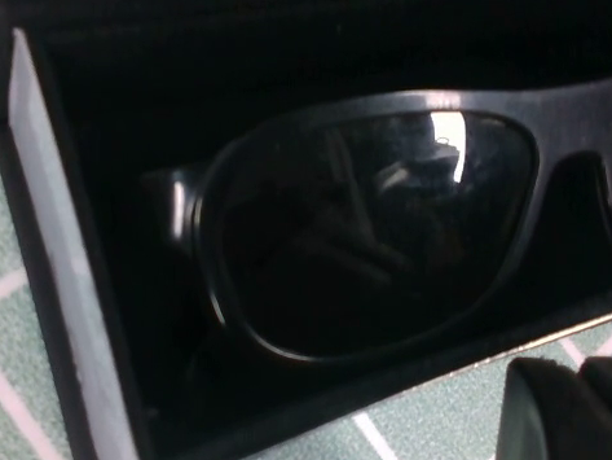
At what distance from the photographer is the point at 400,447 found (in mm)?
175

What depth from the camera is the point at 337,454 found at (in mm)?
169

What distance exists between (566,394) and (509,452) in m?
0.017

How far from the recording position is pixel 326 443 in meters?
0.169

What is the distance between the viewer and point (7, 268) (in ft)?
0.502

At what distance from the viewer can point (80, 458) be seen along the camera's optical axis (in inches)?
5.85

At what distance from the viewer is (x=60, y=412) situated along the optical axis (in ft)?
0.493

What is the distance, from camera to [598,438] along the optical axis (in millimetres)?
89

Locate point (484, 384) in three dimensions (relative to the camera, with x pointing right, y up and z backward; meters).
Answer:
(0.042, -0.037, -0.186)

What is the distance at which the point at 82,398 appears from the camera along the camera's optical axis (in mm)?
148

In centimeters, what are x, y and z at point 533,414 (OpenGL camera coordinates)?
(2.8, -2.3, -9.8)

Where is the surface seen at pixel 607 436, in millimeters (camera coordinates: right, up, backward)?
(34, -23, -90)

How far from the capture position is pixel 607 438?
3.51 inches
